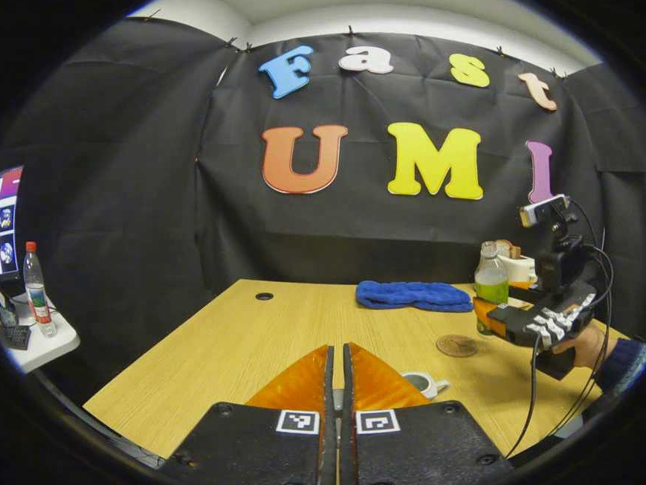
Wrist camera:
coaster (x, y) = x=456, y=346
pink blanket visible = False
